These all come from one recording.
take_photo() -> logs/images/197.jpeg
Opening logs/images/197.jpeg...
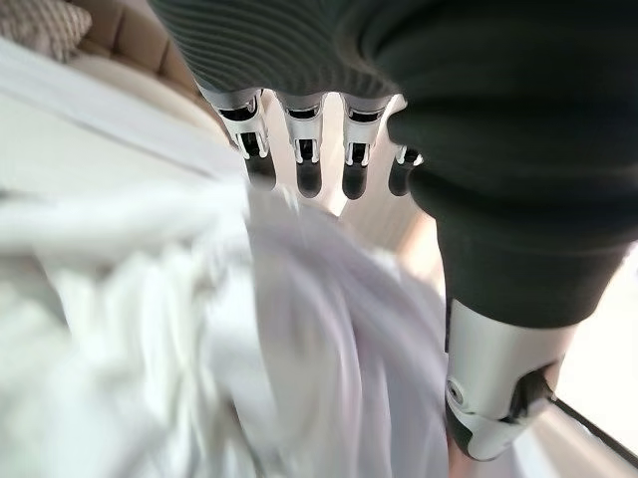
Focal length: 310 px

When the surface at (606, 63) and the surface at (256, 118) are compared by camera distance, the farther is the surface at (256, 118).
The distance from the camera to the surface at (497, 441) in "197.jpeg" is 3.2 inches.
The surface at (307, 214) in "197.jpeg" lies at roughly 5.7 inches from the camera.
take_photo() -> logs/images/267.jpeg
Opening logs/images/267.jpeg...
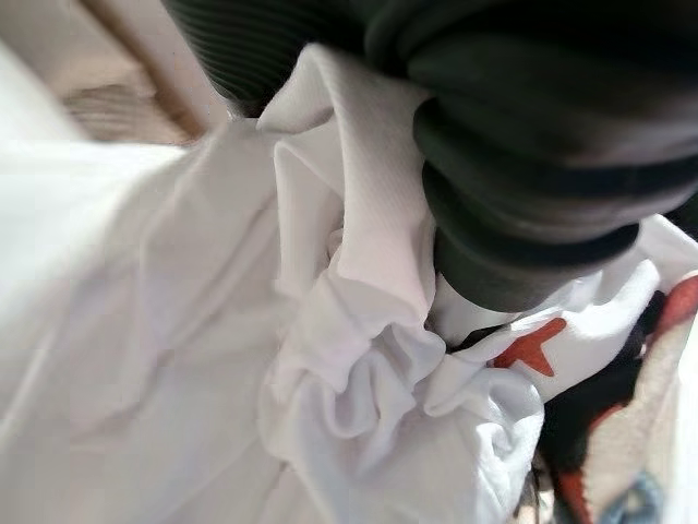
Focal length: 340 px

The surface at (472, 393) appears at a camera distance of 4.0 inches.
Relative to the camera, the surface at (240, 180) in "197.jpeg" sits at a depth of 6.1 inches.
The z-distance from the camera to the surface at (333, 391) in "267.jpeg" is 3.2 inches.
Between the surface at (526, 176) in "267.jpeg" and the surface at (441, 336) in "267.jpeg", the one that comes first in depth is the surface at (526, 176) in "267.jpeg".
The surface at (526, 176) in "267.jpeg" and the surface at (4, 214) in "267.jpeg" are 6.1 inches apart.
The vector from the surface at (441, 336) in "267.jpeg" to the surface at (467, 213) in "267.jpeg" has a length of 1.7 inches.
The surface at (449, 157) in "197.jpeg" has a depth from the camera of 2.2 inches.
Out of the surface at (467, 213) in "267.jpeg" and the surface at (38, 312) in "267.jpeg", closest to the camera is the surface at (467, 213) in "267.jpeg".
